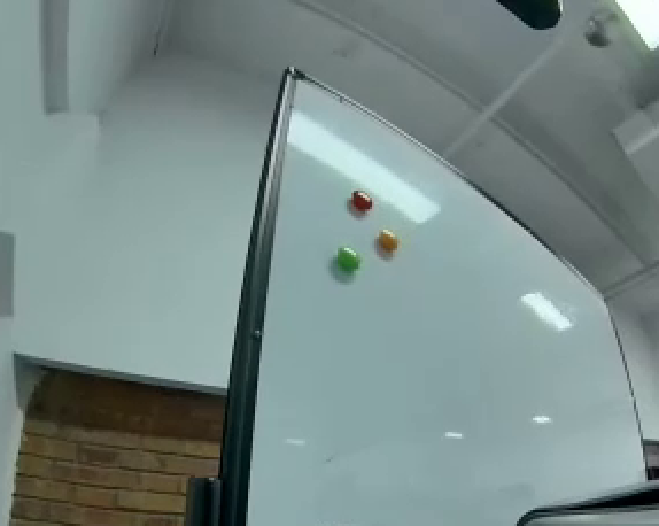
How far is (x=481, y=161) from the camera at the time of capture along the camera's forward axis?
226.2cm

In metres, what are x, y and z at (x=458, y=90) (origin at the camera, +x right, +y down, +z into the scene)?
(0.707, -1.002, 1.912)

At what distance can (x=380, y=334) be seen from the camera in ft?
1.12

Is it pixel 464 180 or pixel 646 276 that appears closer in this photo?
pixel 464 180

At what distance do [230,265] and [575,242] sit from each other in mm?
2980

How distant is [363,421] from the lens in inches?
10.93

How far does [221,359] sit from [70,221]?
64.8cm

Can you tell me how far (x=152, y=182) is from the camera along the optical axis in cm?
118.7

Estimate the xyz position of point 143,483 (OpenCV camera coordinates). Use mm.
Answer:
(-533, 584, 763)

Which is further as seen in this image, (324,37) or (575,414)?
(324,37)

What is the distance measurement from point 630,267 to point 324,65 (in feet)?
11.20

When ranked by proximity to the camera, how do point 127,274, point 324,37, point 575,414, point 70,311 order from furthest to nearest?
point 324,37
point 127,274
point 70,311
point 575,414

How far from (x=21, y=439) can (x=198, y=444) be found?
1.692 feet

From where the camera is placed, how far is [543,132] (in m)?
2.19

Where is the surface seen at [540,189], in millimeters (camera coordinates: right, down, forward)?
(1527, -604, 2388)

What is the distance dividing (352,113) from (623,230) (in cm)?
341.2

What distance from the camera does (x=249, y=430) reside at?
0.22m

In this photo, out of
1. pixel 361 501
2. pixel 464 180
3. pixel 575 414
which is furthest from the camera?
pixel 464 180

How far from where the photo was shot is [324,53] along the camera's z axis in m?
1.79

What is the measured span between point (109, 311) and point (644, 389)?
175.96 inches

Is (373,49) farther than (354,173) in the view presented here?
Yes

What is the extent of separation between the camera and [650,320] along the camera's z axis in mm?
3532

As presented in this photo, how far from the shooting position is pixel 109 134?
47.62 inches
